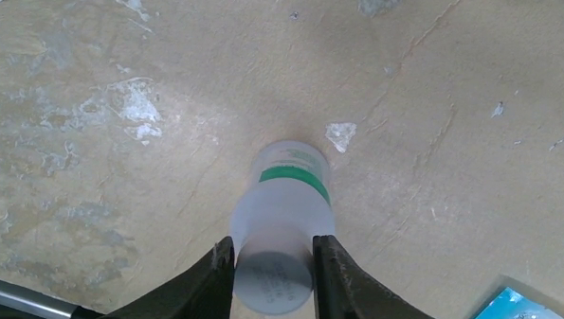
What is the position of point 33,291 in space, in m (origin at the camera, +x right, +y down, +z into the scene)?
(-0.165, 0.088, 0.274)

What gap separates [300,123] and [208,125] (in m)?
0.051

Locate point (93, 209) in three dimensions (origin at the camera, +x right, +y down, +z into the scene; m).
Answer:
(-0.113, 0.030, 0.249)

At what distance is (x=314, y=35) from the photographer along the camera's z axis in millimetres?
206

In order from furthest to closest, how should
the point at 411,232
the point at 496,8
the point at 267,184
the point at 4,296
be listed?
1. the point at 4,296
2. the point at 411,232
3. the point at 496,8
4. the point at 267,184

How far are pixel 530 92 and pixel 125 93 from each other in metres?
0.215

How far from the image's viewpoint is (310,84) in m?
0.215

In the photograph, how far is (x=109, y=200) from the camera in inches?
9.68

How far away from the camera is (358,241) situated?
0.806 ft

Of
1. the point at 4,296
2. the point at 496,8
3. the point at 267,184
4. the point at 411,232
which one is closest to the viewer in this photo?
the point at 267,184

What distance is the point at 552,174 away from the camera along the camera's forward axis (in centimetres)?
22.3

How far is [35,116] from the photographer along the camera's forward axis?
23.0 cm

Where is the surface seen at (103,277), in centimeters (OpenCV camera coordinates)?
(-11.5, 7.7, 26.6)

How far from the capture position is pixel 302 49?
0.685 ft

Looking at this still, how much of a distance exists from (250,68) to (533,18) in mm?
143

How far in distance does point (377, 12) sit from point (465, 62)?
52 millimetres

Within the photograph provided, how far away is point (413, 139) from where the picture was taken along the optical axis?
0.222 meters

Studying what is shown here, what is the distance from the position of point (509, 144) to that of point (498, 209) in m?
0.041

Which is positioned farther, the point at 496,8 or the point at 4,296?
the point at 4,296

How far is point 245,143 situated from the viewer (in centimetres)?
22.8

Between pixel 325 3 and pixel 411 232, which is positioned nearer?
pixel 325 3

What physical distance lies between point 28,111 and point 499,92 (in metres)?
0.254

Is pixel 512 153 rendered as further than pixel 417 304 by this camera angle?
No
